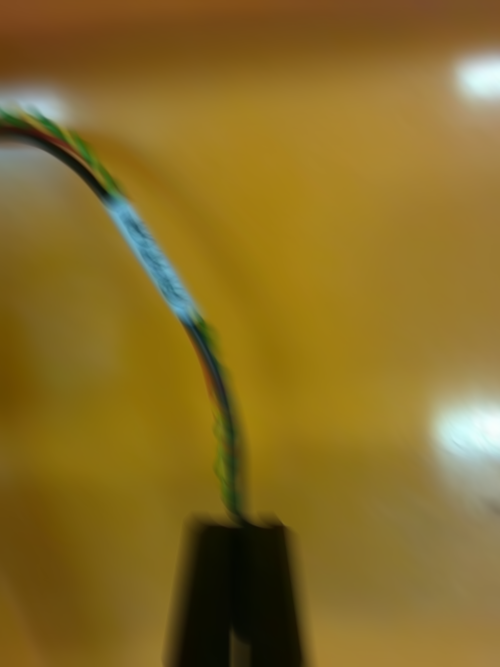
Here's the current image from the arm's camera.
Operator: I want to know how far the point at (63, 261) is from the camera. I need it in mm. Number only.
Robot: 95
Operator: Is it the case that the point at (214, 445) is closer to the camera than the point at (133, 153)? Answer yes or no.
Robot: No.
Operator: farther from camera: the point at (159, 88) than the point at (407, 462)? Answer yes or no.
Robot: No.
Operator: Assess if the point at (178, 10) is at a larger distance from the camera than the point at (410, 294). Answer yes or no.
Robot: No.
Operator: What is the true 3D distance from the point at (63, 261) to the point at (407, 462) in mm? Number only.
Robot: 105
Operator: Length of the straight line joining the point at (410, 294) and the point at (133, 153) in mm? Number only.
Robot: 69
